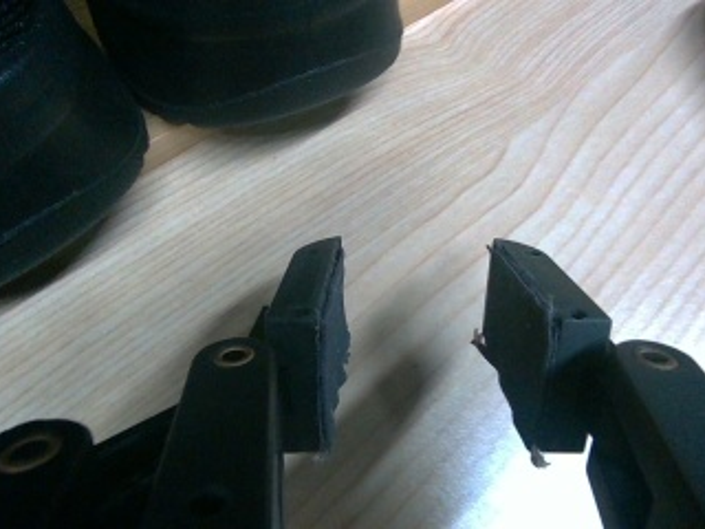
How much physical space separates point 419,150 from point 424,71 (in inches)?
1.38

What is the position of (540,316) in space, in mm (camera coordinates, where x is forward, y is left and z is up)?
(74, -30, -8)

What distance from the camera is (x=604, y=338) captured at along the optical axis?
0.232 feet

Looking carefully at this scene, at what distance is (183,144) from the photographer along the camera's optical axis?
0.145 m

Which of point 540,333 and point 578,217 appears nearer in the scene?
point 540,333

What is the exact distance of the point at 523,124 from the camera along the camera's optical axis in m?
0.160

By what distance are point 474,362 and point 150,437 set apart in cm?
8.3

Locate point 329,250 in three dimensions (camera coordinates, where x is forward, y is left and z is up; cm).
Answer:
(9.3, 0.4, 0.3)

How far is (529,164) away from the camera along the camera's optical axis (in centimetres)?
15.3

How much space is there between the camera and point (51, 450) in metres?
0.058

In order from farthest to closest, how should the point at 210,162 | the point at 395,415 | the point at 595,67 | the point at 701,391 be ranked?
1. the point at 595,67
2. the point at 210,162
3. the point at 395,415
4. the point at 701,391

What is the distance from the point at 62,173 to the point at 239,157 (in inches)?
2.19

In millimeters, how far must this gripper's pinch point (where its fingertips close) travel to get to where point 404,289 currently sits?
19

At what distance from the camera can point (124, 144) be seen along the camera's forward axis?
113mm

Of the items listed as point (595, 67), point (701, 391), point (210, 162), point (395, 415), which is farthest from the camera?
point (595, 67)

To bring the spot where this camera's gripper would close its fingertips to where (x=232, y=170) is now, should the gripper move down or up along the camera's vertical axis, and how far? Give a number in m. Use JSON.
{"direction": "up", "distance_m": 0.036}

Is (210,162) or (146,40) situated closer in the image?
(146,40)

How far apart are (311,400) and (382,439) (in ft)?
0.155

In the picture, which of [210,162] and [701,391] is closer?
[701,391]

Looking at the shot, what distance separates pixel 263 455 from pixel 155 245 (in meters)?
0.094

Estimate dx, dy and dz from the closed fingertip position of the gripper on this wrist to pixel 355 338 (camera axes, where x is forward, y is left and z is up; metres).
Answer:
(0.012, 0.013, -0.012)

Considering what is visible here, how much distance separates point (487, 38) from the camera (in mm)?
177

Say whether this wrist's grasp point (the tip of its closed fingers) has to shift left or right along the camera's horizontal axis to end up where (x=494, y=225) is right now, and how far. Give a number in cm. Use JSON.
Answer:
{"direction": "right", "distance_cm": 2.9}

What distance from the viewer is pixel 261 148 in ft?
0.488

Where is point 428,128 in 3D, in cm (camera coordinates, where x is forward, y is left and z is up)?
(15.7, -2.5, 4.5)

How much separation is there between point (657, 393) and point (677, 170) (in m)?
0.129

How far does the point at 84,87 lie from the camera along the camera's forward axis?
10.2cm
